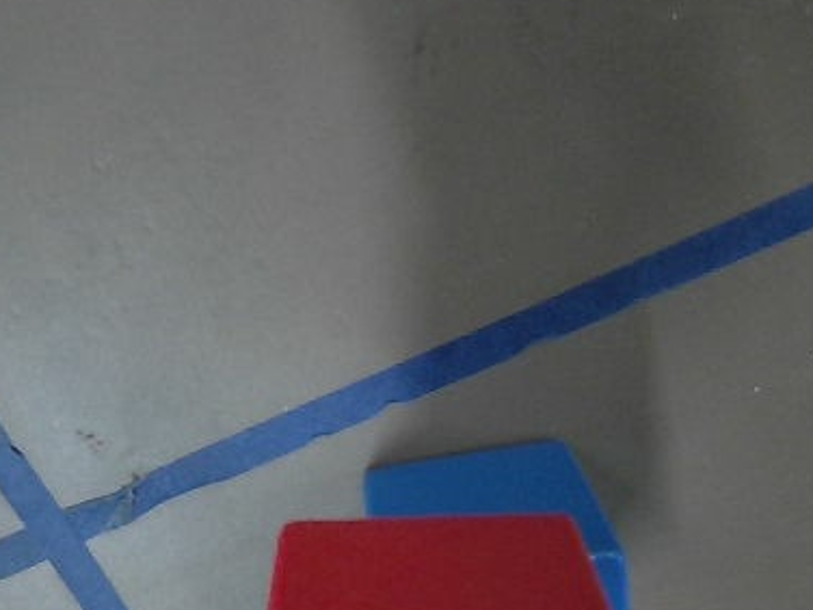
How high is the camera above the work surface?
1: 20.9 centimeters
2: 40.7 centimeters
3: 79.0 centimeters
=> 1: 20.9 centimeters
